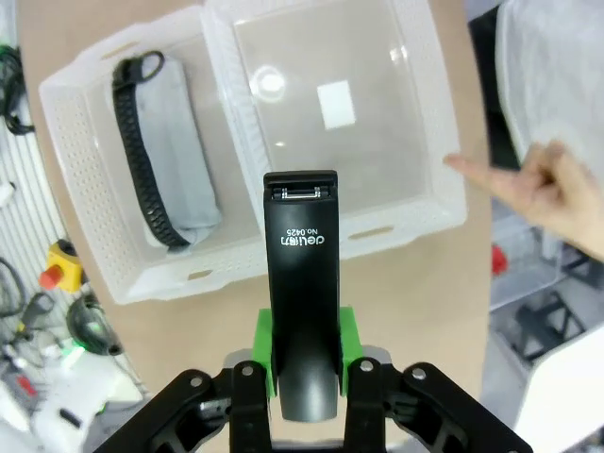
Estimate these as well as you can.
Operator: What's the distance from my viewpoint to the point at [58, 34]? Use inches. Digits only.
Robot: 12.5
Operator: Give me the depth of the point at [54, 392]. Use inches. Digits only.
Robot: 20.0
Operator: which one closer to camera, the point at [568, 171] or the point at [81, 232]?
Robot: point at [568, 171]
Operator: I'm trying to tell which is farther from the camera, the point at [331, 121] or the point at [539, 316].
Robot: point at [539, 316]
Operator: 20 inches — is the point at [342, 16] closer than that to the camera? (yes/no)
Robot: yes
